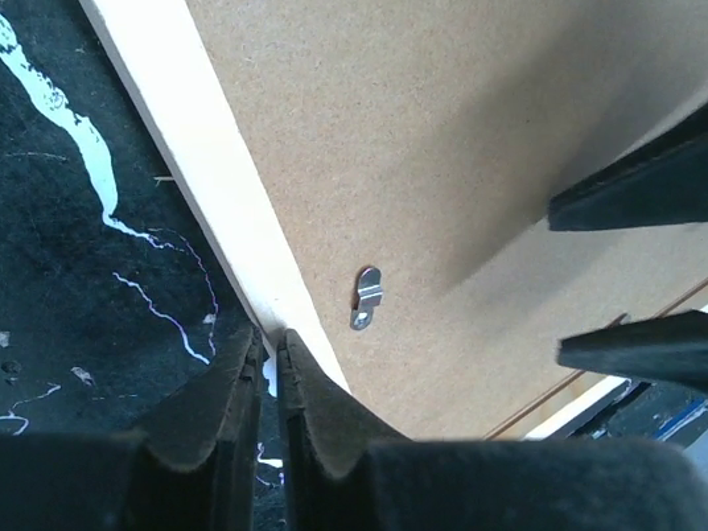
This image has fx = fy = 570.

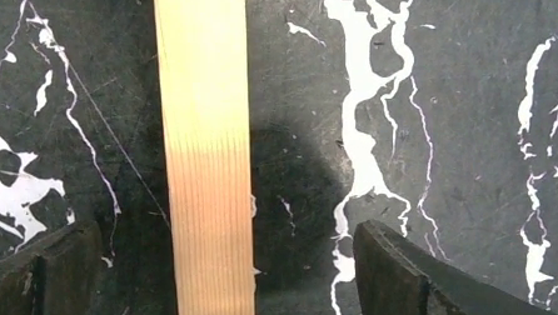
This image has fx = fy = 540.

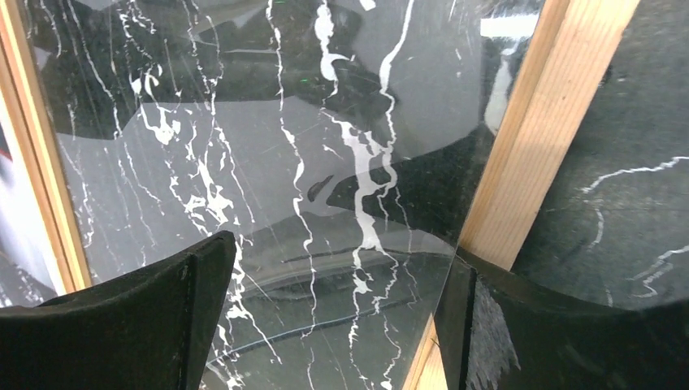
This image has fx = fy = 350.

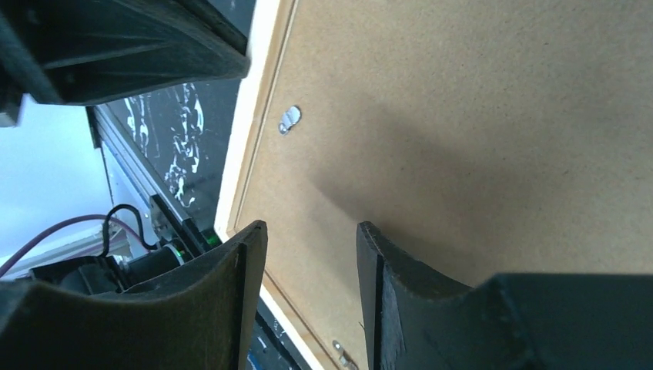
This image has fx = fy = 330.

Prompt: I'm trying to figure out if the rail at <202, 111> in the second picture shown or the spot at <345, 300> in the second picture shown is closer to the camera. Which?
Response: The rail at <202, 111> in the second picture shown.

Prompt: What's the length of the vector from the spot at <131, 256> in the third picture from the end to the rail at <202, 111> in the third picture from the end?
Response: Roughly 4.7 cm.

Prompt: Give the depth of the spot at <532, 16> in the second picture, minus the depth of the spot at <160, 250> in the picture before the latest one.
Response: -10.1 cm.

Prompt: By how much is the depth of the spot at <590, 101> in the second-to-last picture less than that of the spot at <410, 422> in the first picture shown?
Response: 11.3 cm.

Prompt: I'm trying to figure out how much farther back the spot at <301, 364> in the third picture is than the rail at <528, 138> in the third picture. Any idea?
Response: Roughly 11.6 cm.

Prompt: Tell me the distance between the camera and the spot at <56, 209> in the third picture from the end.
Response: Roughly 14.6 cm.

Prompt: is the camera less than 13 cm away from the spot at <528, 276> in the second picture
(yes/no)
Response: No.

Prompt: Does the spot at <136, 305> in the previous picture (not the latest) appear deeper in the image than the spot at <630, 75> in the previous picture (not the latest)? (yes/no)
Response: No.

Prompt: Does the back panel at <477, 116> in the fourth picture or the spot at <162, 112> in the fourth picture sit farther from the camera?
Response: The spot at <162, 112> in the fourth picture.

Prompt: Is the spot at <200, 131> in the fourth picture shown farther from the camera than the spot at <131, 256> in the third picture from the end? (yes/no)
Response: Yes.

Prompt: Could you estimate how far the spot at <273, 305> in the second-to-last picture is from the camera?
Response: Roughly 22.3 cm.

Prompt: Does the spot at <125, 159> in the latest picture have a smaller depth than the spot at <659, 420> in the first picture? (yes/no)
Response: No.

